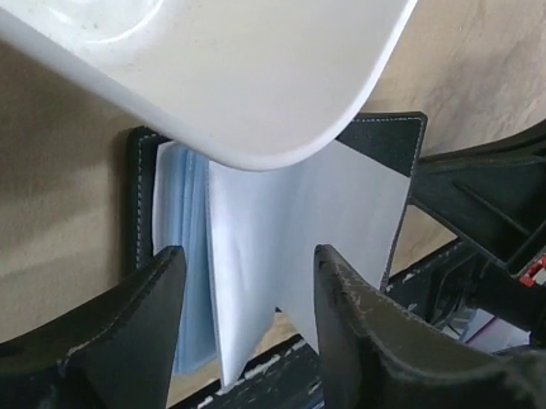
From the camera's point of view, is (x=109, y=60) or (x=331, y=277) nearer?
(x=331, y=277)

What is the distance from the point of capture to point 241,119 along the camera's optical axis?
0.343 feet

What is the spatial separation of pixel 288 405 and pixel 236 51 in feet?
0.809

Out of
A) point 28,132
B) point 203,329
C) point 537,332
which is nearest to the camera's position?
point 28,132

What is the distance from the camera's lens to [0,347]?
7.5cm

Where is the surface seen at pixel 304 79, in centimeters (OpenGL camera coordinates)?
(0.7, 2.8, -11.0)

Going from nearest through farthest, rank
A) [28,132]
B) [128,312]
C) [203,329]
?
[128,312] < [28,132] < [203,329]

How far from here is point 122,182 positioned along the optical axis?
0.165 m

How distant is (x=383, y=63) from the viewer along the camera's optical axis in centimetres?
10.4

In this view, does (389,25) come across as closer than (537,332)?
Yes

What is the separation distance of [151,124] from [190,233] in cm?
11.4

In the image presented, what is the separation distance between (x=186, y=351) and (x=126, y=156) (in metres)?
0.085

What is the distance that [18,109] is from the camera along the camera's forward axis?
132 millimetres

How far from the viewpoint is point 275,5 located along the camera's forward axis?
125 mm

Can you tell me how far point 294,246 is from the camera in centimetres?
22.4

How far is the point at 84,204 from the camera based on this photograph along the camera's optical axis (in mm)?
158

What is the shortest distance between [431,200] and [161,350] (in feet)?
0.675

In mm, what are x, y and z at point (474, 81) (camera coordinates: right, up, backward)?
(143, 87, -343)

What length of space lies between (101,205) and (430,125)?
228mm

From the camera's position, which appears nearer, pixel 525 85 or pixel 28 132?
pixel 28 132

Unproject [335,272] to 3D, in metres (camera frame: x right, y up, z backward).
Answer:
(0.015, -0.016, -0.117)

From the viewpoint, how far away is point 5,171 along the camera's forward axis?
0.445 ft

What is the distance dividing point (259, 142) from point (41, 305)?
0.108 meters
